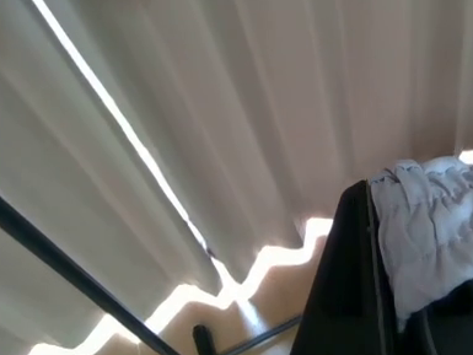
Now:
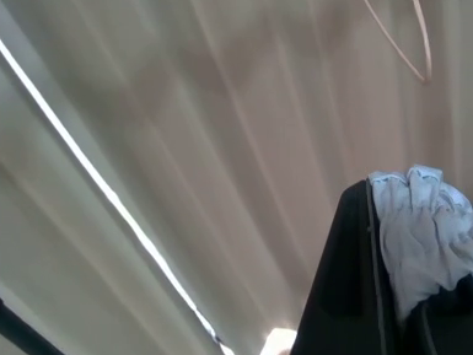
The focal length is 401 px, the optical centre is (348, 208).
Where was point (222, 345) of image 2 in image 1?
[214, 258]
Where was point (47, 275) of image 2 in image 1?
[33, 171]
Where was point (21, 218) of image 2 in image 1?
[1, 105]
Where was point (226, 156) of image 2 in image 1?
[226, 58]
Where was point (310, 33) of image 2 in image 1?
out of view
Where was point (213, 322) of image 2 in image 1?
[205, 234]
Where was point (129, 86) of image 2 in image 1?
out of view
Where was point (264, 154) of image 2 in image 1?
[267, 60]
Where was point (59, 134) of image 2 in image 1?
[40, 10]
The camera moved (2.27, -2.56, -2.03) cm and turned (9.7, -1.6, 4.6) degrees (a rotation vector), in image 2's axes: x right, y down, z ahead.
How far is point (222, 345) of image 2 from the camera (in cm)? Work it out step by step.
Match in image 1: (214, 258)
Lens distortion: small
With the camera's turn undone = (214, 258) rotated by (-9.7, 1.6, -4.6) degrees = (229, 339)
Parallax in x = 229 - 222 = 7 px, too small to triangulate
Depth by eye ~ 98.8 cm
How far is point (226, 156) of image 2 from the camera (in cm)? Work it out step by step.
Match in image 1: (226, 58)
Lens distortion: small
With the camera's turn undone = (226, 58) rotated by (-9.7, 1.6, -4.6) degrees = (235, 141)
Parallax in y = 141 - 156 = -15 px
Pixels from centre = 141 - 208 = -67 px
Depth = (focal length * move down - pixels from centre * move ahead) / parallax = (401 * (-2.56) - (-67) * (-2.03)) / (-15) = (-1026.56 - 136.01) / (-15) = -1162.57 / (-15) = 77.5 cm
